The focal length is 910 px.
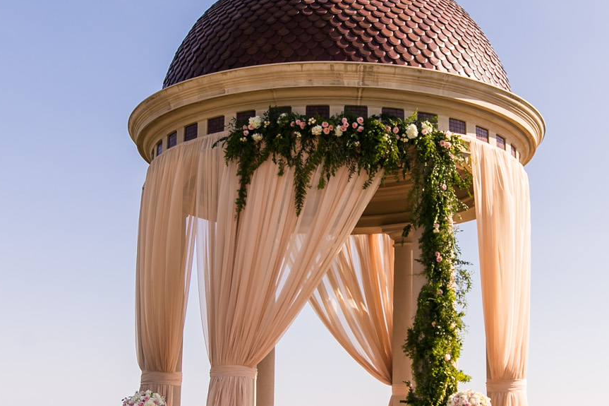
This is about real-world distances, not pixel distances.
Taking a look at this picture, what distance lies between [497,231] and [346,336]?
483 centimetres

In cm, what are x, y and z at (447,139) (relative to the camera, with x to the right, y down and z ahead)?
(209, -93, 1321)

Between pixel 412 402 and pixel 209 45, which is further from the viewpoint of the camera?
pixel 209 45

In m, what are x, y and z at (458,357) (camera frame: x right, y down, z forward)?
(2.15, 2.16, 12.62)

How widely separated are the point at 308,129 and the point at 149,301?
3601 mm

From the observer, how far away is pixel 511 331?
44.4ft

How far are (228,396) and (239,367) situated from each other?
16.6 inches

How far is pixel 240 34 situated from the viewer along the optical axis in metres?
14.6

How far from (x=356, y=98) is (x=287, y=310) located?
320 cm

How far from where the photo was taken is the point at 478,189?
1351cm

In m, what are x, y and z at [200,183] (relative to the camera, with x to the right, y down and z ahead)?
(-1.52, -0.28, 13.52)

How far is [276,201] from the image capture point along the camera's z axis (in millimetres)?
13011

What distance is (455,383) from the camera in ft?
41.3

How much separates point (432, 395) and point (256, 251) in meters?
3.18

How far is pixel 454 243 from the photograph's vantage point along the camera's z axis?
1302cm

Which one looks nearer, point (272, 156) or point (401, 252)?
point (272, 156)

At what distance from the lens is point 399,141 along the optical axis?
13.0m

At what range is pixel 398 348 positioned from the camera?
52.4 feet

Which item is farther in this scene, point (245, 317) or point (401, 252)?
point (401, 252)

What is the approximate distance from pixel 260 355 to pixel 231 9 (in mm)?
5943

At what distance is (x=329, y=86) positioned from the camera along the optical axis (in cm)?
1320
